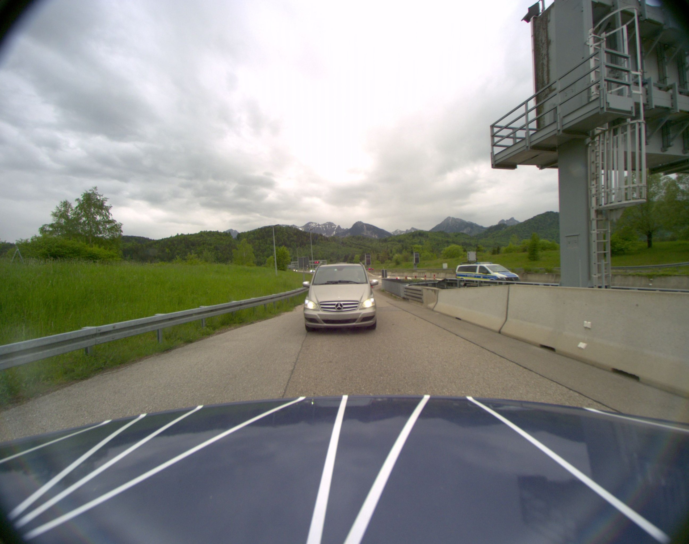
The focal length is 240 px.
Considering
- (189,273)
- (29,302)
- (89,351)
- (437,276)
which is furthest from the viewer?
(437,276)

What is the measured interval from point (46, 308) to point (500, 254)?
70568 millimetres

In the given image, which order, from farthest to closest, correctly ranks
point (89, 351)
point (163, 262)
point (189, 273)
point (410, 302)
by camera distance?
1. point (163, 262)
2. point (189, 273)
3. point (410, 302)
4. point (89, 351)

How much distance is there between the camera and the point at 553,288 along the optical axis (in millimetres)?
8172

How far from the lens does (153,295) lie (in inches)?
349

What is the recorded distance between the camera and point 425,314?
9087 mm

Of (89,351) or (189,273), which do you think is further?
(189,273)

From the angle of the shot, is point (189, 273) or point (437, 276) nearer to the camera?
point (189, 273)

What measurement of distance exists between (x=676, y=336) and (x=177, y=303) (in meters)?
12.1

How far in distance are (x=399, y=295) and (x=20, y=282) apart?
15044mm

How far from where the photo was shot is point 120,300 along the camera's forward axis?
7535 mm

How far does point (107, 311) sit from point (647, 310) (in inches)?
456

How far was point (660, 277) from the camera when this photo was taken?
47.7ft

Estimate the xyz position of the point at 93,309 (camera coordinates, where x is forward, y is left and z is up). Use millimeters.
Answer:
(6571, 6853, -941)

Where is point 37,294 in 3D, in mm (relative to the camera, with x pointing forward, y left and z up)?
(5795, 7375, -472)

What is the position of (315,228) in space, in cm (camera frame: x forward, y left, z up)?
(5059, 642, 967)

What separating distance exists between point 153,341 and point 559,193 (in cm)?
1097

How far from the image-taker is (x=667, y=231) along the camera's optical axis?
101ft

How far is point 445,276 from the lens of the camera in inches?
1330

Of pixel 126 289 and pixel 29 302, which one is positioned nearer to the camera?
pixel 29 302

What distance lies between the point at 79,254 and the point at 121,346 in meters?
18.4

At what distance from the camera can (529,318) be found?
4.97 m

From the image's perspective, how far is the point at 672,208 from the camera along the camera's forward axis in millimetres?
29420
